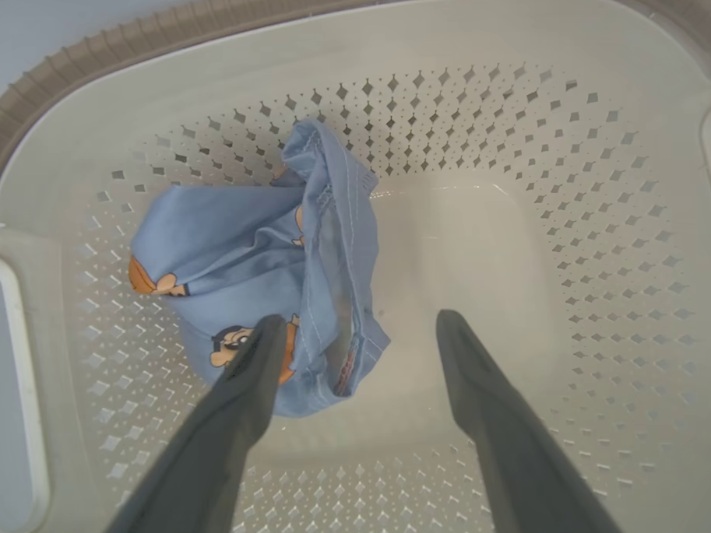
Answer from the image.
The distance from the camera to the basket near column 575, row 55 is 14 cm.
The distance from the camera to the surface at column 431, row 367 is 24 cm.
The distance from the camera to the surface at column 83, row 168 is 15 cm.
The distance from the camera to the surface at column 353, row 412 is 24 cm.
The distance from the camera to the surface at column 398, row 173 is 22 cm.
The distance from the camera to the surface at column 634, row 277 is 17 cm.
